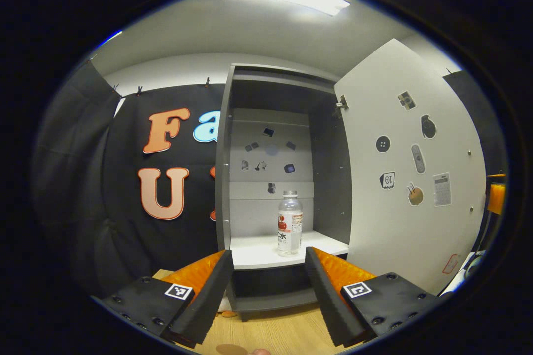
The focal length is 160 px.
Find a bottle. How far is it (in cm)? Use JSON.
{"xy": [291, 208], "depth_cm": 38.2}
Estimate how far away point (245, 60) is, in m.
1.09
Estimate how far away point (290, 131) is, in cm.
69.0
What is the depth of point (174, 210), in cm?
69.9
